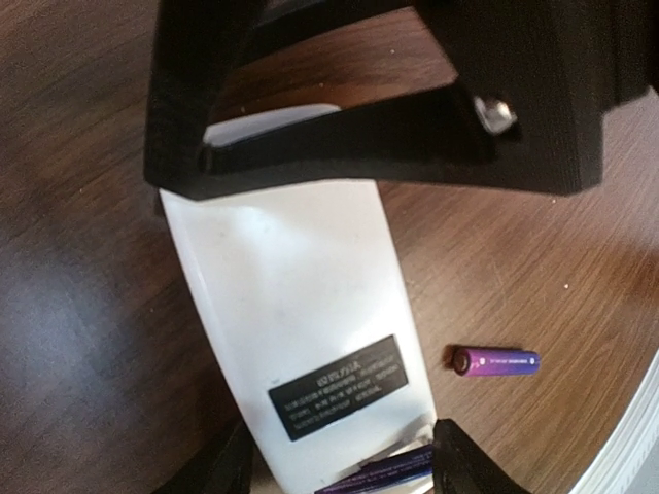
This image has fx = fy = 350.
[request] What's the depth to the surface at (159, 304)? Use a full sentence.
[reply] From the viewpoint of this photo, the surface at (159, 304) is 8.7 cm away.
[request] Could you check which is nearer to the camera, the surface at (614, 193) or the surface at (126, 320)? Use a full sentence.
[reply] For the surface at (614, 193) versus the surface at (126, 320), closer to the camera is the surface at (126, 320).
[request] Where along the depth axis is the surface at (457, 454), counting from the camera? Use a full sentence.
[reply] The surface at (457, 454) has a depth from the camera of 7.1 cm.
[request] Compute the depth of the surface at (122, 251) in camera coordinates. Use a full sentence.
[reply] The estimated depth of the surface at (122, 251) from the camera is 8.3 cm.
